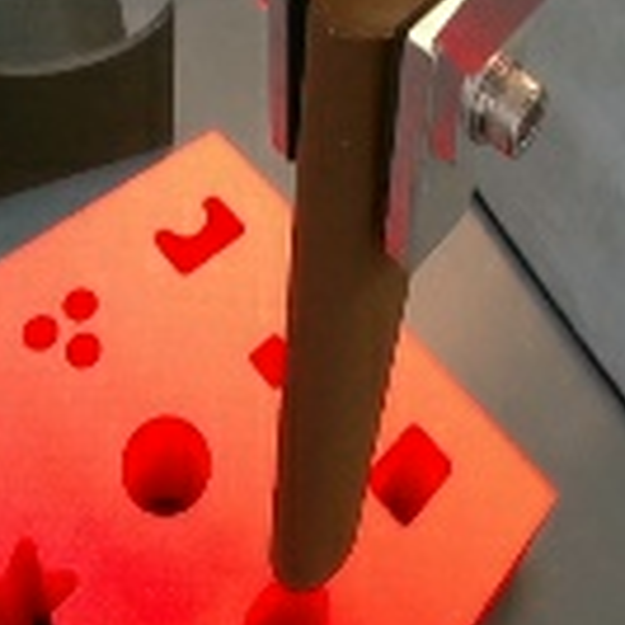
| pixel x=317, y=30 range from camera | 12.5 centimeters. |
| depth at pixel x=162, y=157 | 46.4 centimeters. |
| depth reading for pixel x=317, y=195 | 14.4 centimeters. |
